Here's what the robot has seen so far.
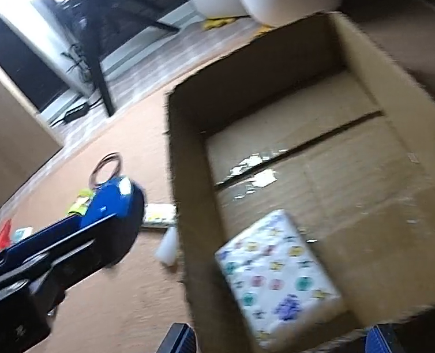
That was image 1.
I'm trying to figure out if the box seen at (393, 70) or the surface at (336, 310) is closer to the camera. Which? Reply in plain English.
Depth-wise, of the box seen at (393, 70) and the surface at (336, 310), the nearer is the surface at (336, 310).
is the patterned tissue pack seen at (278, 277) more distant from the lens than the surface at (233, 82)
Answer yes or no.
No
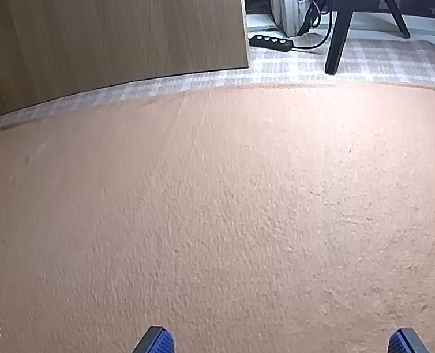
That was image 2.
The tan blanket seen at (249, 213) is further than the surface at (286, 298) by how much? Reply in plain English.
With the surface at (286, 298) set to zero depth, the tan blanket seen at (249, 213) sits at 0.061 meters.
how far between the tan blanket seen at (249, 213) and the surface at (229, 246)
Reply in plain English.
The segment joining the tan blanket seen at (249, 213) and the surface at (229, 246) has a length of 0.035 meters.
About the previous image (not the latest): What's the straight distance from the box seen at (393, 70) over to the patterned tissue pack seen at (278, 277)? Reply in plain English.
The Euclidean distance from the box seen at (393, 70) to the patterned tissue pack seen at (278, 277) measures 0.159 meters.
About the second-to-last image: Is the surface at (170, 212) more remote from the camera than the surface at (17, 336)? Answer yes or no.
Yes
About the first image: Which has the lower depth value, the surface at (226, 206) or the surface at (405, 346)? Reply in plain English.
Between the surface at (226, 206) and the surface at (405, 346), the one closer to the camera is the surface at (405, 346).
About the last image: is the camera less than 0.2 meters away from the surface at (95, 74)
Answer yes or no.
No
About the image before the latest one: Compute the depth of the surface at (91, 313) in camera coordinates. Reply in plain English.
Relative to the camera, the surface at (91, 313) sits at a depth of 0.317 meters.
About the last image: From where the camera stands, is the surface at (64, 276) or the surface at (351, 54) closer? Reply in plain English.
Depth-wise, of the surface at (64, 276) and the surface at (351, 54), the nearer is the surface at (64, 276).
